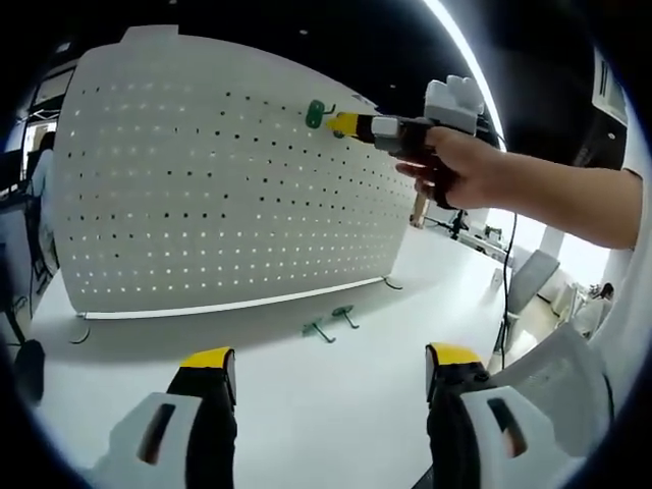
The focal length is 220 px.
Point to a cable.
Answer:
(505, 292)

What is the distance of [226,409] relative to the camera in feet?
0.199

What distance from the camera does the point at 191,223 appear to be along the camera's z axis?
0.231 metres

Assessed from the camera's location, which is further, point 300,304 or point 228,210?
point 300,304

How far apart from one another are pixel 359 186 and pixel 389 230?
0.546ft

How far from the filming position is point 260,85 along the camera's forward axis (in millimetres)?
204

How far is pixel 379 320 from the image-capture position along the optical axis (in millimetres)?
393

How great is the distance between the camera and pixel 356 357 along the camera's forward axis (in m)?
0.290

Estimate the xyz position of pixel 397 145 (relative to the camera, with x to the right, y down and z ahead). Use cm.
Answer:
(8.1, -12.3, 22.5)

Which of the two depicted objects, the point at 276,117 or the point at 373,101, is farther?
the point at 373,101

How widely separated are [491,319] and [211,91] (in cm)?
79.2

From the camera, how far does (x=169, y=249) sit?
0.222 meters

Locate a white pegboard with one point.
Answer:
(204,194)

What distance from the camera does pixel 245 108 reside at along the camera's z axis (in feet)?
0.687

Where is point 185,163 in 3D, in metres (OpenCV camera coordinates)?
(-0.167, -0.100, 0.197)

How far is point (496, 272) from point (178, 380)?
3.568 feet

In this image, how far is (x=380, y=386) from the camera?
0.242 meters

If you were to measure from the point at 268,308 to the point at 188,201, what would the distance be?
218 millimetres

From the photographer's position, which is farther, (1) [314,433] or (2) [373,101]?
(2) [373,101]

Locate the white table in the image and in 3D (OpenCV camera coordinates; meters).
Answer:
(306,408), at (-0.026, 0.178, 0.193)
